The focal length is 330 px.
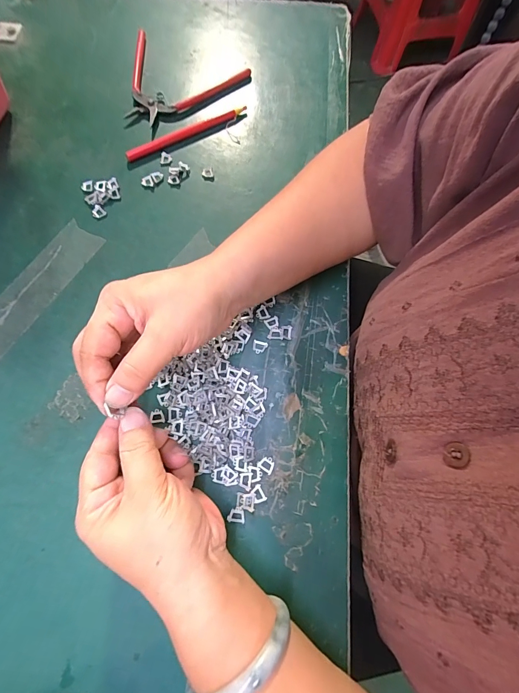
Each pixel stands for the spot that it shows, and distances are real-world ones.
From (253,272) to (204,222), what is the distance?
13.6 cm

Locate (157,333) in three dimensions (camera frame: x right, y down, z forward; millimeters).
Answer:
(-60, -8, 197)

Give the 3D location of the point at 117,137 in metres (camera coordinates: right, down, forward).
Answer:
(-0.153, -0.225, 0.360)

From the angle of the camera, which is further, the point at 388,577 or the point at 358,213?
the point at 358,213

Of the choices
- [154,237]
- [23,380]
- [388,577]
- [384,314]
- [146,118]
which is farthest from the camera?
[146,118]

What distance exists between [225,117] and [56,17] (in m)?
0.26

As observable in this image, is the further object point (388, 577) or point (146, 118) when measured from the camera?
point (146, 118)

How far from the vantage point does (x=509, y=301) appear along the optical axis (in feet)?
0.55

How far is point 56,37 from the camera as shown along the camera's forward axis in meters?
0.40

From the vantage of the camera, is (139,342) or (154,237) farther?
(154,237)

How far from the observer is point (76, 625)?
0.765ft

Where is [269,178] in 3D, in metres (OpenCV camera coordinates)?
(0.011, -0.175, 0.349)

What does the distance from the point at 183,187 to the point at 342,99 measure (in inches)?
8.38

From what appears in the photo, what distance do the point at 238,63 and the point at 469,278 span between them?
0.39 meters

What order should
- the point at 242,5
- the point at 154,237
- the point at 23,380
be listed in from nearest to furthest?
1. the point at 23,380
2. the point at 154,237
3. the point at 242,5

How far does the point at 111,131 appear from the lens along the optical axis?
36.1 centimetres

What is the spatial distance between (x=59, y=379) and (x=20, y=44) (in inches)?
16.35

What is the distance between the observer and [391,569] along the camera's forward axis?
189 mm

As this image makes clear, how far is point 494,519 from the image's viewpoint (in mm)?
153

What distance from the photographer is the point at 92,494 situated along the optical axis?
0.19 metres

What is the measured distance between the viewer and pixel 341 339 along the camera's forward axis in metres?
0.30

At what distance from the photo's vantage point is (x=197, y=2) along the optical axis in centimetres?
41.7

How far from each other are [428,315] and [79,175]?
35.6 centimetres
